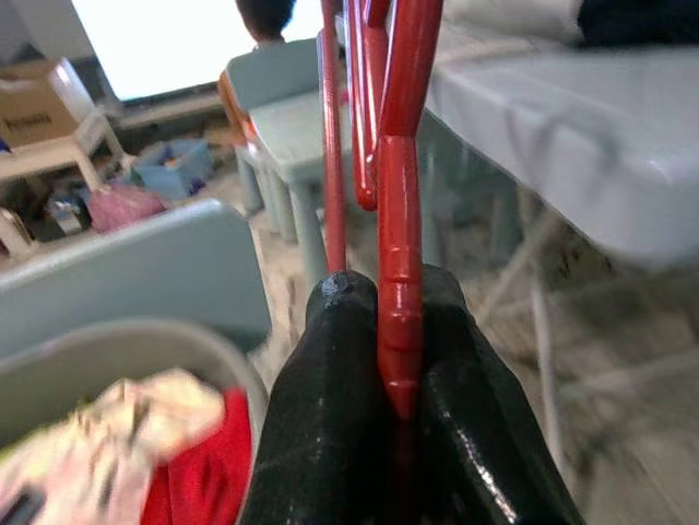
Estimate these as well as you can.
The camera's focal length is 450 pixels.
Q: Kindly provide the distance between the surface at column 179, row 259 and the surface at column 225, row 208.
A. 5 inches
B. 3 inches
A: B
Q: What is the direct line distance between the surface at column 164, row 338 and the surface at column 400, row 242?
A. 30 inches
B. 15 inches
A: B
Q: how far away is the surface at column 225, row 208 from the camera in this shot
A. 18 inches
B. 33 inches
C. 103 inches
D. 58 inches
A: A
